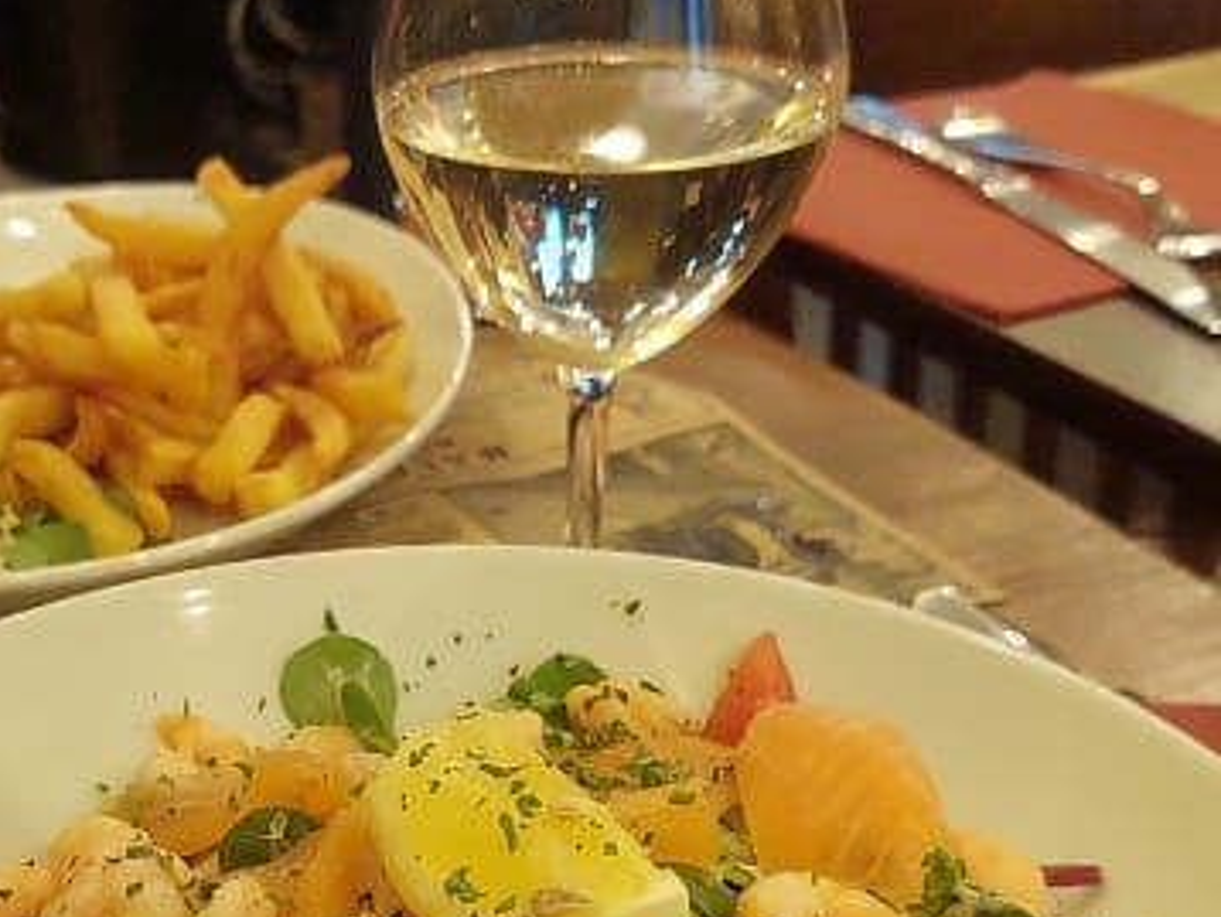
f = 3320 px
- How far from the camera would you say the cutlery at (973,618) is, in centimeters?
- Approximately 87.3 cm
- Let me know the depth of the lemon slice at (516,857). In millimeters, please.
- Approximately 600 mm
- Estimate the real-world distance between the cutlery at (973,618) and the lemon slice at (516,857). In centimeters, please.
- Approximately 30.9 cm
